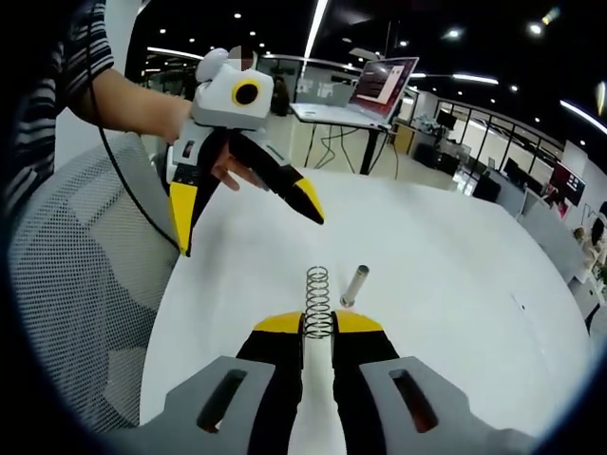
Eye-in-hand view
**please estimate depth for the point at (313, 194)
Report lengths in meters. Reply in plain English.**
The point at (313, 194) has a depth from the camera of 0.20 m.

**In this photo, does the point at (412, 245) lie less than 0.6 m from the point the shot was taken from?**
yep

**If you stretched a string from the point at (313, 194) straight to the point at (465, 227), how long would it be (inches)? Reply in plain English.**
Between the point at (313, 194) and the point at (465, 227), the distance is 18 in.

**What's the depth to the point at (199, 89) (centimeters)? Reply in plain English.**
The camera sees the point at (199, 89) at a depth of 14 cm.

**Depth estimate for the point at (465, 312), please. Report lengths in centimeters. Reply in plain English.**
Looking through the camera, the point at (465, 312) is about 20 cm away.

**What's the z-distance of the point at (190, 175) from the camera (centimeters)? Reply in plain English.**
From the viewpoint of this photo, the point at (190, 175) is 13 cm away.

